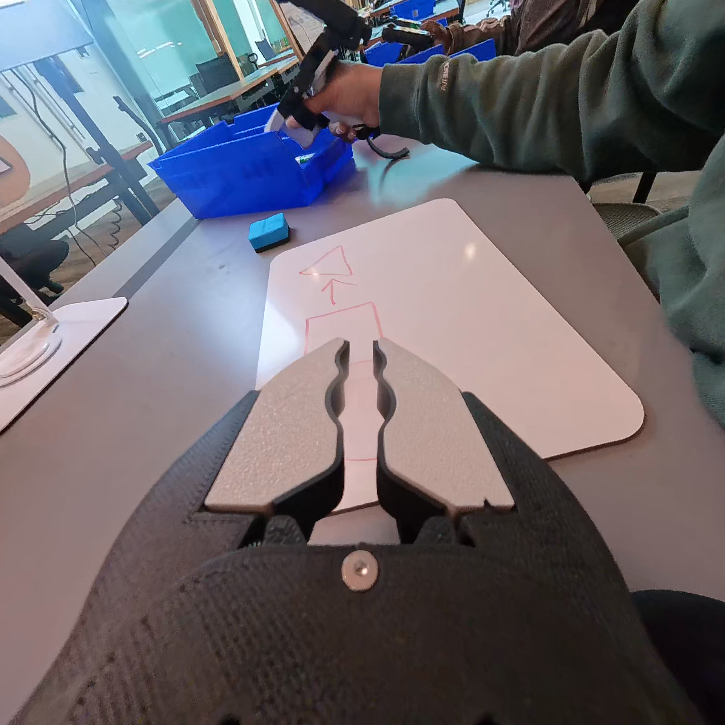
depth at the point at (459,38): 69.6 centimetres
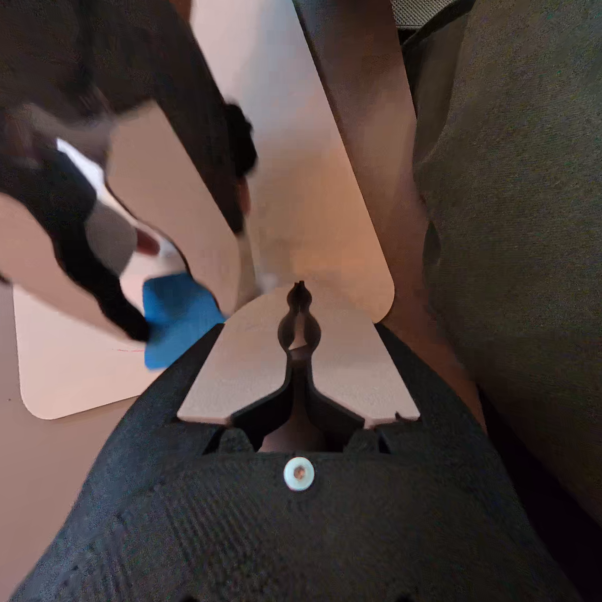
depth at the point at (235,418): 6.4 centimetres
